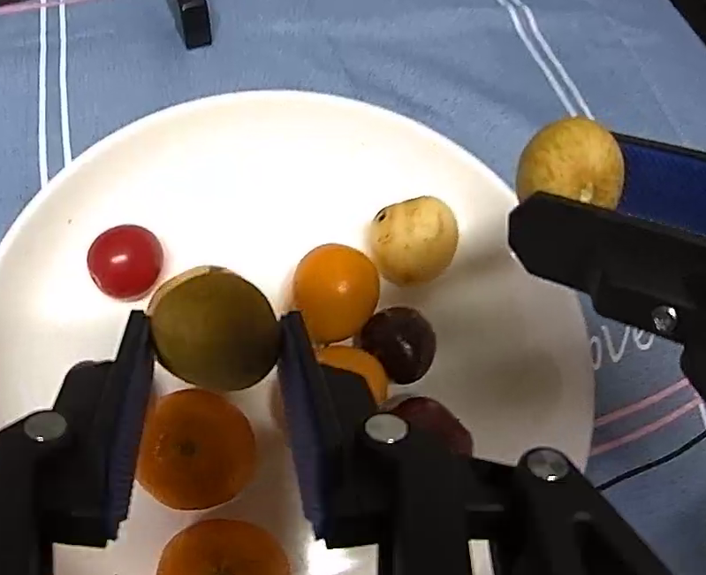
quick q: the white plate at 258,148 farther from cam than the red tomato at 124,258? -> yes
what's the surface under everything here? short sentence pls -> It's a blue cloth with white and pink stripes.
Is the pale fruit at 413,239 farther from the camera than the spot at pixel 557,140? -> yes
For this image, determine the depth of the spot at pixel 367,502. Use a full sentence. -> Measured from the camera, the spot at pixel 367,502 is 75mm away.
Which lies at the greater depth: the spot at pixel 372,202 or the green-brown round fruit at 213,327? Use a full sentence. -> Of the spot at pixel 372,202 and the green-brown round fruit at 213,327, the more remote from the camera is the spot at pixel 372,202.
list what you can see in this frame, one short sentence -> Black gripper fingers, a plate, and assorted small round fruits in red, orange, pale yellow, dark purple and green-brown.
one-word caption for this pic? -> Fruit
